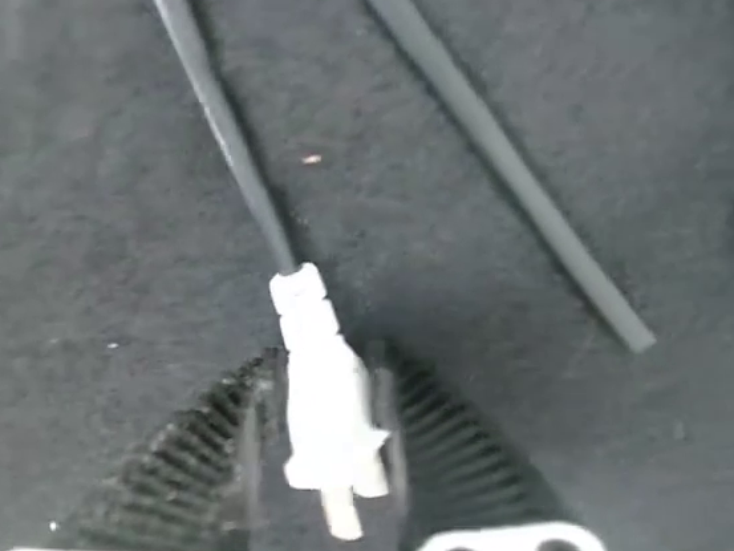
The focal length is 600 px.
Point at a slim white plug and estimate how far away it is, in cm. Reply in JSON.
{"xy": [323, 421], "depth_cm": 11.0}
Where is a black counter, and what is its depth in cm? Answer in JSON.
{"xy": [49, 239], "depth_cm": 10.9}
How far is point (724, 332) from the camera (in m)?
0.11
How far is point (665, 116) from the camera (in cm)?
9.7
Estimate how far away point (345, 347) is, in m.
0.11
